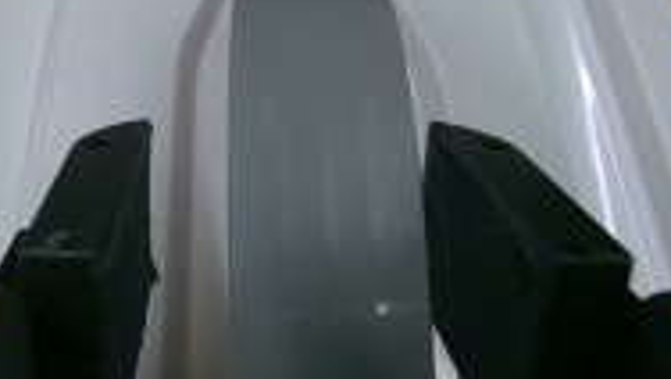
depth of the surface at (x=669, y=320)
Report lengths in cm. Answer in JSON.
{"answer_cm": 7.5}
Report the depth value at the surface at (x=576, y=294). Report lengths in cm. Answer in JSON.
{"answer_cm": 7.7}
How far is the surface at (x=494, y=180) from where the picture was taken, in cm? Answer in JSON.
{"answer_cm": 9.0}
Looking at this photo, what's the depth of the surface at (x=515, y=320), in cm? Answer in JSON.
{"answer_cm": 8.2}
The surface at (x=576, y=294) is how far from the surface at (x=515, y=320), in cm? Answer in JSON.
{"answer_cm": 0.8}
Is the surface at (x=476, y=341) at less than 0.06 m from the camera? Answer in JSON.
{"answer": false}
